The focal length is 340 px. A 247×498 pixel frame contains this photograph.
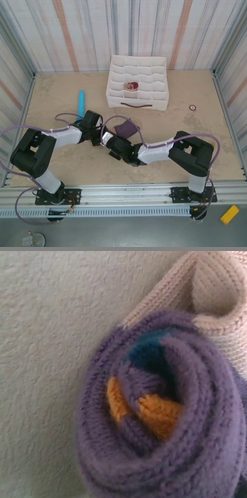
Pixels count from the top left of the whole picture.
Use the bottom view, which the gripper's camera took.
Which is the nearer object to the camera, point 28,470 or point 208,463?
point 208,463

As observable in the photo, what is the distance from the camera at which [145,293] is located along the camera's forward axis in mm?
85

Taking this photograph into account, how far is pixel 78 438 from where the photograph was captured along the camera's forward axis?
0.253ft

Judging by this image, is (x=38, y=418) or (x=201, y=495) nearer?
(x=201, y=495)

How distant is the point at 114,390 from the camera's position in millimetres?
78

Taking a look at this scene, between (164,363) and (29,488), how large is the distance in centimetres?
4.7

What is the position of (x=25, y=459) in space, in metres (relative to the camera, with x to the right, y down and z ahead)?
(-0.023, 0.020, 0.086)

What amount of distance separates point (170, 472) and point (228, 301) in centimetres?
4.3

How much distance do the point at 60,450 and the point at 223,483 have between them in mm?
44

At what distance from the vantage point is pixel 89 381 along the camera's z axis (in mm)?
81

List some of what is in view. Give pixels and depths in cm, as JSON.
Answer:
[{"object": "purple sock", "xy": [159, 434], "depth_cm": 7.2}]

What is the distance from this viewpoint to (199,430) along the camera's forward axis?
0.066 meters

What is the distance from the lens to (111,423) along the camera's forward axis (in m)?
0.078

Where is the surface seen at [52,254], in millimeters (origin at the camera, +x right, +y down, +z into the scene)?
(-15, -25, 70)

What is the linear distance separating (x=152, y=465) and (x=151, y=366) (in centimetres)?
2.3

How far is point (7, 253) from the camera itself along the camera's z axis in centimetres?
6.6

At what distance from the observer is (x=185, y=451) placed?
2.52 inches
